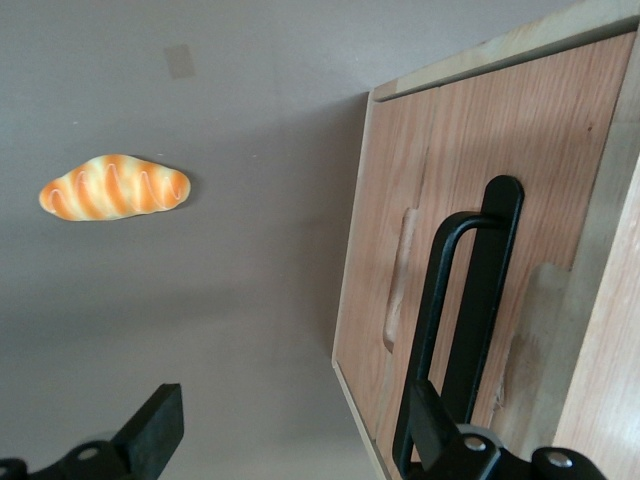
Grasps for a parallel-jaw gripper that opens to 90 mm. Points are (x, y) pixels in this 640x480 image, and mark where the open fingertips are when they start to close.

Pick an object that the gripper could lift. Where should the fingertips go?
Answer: [[107, 143], [131, 225]]

